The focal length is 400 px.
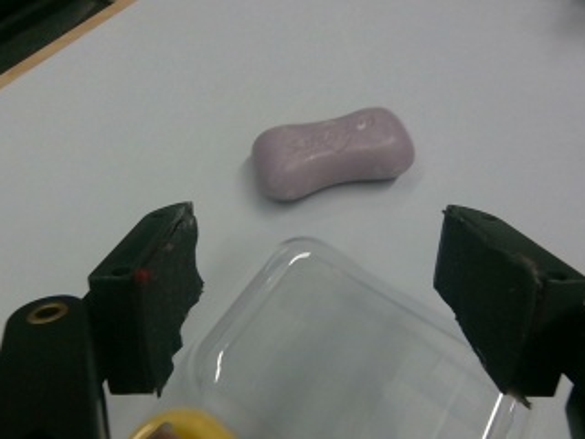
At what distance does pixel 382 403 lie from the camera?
180 mm

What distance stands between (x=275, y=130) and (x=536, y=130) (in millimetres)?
178

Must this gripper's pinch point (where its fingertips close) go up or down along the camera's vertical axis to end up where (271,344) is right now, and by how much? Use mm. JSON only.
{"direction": "down", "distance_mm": 55}

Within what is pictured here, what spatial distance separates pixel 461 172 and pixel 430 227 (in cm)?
4.8

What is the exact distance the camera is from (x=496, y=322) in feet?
0.261

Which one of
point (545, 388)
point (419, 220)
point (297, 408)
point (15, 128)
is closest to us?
point (545, 388)

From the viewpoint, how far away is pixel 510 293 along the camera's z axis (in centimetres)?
7.6

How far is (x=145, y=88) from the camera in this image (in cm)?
31.0

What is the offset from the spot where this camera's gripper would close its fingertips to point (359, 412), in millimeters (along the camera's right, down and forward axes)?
(23, 79, 64)

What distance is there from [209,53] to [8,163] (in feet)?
0.571

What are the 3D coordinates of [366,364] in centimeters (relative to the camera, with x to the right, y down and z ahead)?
(3.5, 6.9, 18.9)

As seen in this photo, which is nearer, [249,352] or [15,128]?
[249,352]

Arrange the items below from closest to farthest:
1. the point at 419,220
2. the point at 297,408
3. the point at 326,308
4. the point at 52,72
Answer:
the point at 297,408
the point at 326,308
the point at 419,220
the point at 52,72

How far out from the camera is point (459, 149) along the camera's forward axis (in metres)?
0.260

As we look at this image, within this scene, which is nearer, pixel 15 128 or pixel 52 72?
pixel 15 128

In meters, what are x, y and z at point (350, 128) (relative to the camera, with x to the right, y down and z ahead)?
(0.033, -0.052, 0.231)

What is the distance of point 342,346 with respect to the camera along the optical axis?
0.637 ft

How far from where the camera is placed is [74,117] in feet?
0.971

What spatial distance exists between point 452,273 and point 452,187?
161 millimetres

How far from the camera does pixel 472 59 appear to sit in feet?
1.027

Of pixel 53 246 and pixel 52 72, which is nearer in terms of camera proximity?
pixel 53 246

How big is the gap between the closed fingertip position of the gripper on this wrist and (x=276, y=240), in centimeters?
11.6

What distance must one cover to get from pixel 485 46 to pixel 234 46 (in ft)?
0.670

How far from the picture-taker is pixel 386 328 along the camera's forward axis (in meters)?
0.198

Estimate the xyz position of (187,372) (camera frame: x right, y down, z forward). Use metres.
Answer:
(-0.051, 0.074, 0.191)

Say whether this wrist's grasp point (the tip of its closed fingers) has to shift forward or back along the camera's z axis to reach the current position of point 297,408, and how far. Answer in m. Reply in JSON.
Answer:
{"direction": "forward", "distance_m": 0.066}

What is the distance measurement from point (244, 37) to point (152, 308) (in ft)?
1.044
